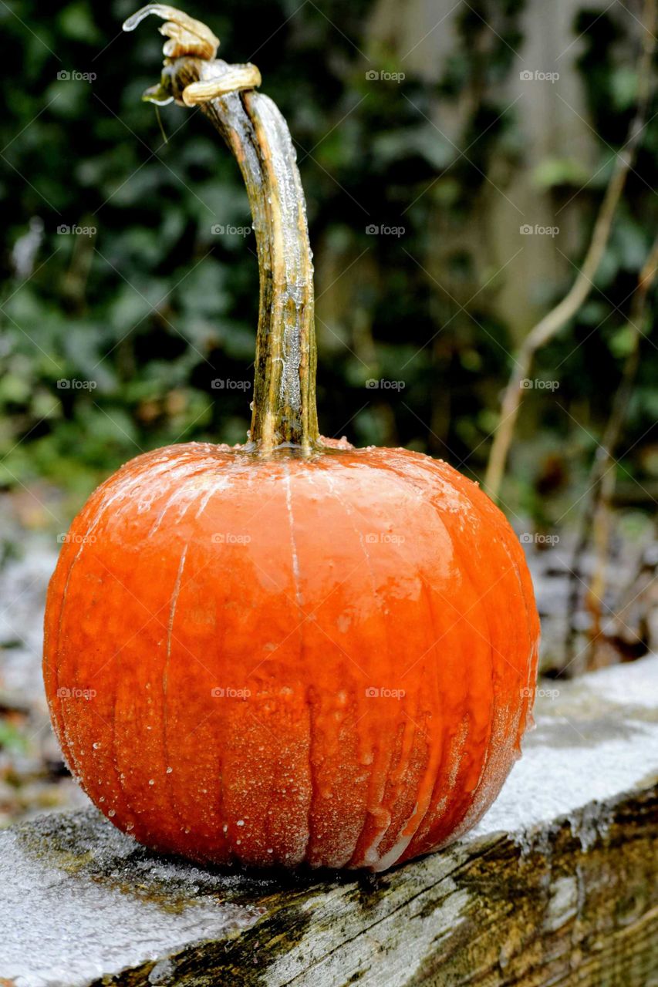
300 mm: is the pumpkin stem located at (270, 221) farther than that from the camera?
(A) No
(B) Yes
(B)
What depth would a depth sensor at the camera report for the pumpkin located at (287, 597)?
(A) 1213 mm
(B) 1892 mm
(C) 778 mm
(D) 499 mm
(D)
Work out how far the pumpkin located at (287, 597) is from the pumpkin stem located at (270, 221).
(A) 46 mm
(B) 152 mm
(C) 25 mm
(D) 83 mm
(B)
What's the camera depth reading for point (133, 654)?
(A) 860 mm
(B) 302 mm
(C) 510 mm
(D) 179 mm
(C)
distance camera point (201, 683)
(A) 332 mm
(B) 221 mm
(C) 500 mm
(C)
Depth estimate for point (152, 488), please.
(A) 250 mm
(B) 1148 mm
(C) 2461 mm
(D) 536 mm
(D)
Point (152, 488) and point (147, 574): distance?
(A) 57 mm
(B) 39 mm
(B)
